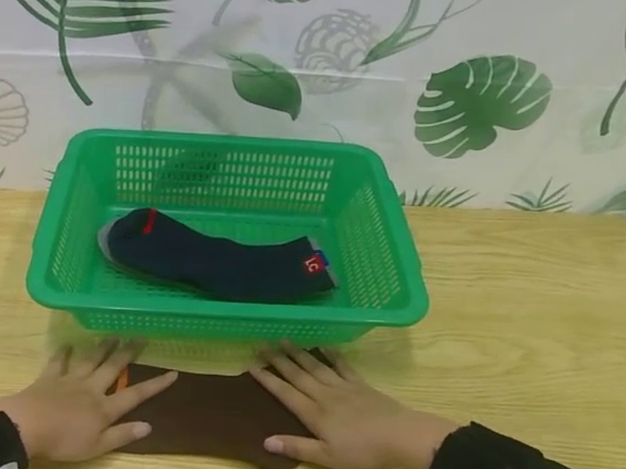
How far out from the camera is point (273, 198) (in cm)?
69.8

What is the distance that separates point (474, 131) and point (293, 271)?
277mm

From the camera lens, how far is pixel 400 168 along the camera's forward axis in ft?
2.389

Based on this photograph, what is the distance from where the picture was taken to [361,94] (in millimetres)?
624

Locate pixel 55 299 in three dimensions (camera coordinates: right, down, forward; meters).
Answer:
(-0.221, 0.063, 0.461)

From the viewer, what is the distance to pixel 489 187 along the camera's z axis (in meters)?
0.775

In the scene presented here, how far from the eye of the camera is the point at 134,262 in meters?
0.587

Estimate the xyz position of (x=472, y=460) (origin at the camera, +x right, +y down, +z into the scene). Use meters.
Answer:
(0.106, 0.170, 0.414)

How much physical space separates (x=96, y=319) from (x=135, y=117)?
0.833 ft

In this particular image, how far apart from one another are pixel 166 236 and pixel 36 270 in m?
0.177

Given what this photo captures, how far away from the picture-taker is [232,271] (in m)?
0.607

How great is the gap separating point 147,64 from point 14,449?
411 mm

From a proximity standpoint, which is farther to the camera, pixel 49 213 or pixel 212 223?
pixel 212 223

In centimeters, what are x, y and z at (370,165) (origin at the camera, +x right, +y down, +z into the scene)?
(6.1, -8.5, 65.1)

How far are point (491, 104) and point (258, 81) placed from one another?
0.849 ft

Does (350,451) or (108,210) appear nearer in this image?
(350,451)

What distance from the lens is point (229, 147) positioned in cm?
65.0

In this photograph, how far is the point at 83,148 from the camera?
1.907ft

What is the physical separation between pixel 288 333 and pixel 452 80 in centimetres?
33.7

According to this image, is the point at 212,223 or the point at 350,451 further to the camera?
the point at 212,223

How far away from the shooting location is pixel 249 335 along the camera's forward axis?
56.8 centimetres
